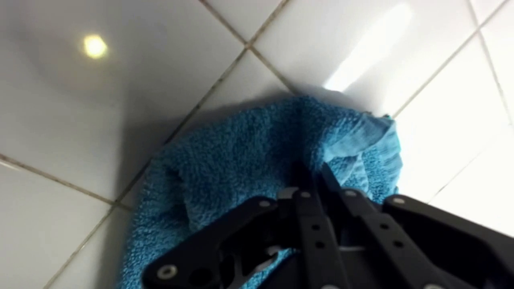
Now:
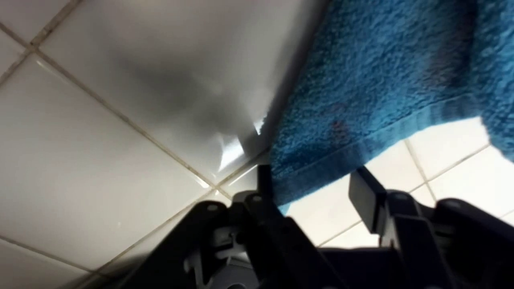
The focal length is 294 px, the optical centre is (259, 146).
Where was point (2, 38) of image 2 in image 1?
[97, 203]
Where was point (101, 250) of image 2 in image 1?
out of view
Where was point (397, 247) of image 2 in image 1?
on the gripper
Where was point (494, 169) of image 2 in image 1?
[469, 191]
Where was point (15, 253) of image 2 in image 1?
out of view
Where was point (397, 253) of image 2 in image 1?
on the gripper
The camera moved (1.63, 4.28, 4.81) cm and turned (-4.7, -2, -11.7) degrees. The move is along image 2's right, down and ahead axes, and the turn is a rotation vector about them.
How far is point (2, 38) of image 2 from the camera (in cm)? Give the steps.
Match in image 1: (97, 203)
Lens distortion: small
With the camera's turn undone = (97, 203) rotated by (4.7, 2, 11.7) degrees = (106, 146)
Shift in y = 146 − 38 = 108 px
Pixels from centre = 146 − 146 = 0 px
Depth = (focal length × move down − pixels from centre × move ahead) / shift = (294 × 4.28 − 0 × 4.81) / 108 = (1258.32 − 0) / 108 = 1258.32 / 108 = 11.7 cm
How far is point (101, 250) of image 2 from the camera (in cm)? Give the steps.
Match in image 1: out of view, so can't triangulate
Depth ≈ 20.0 cm
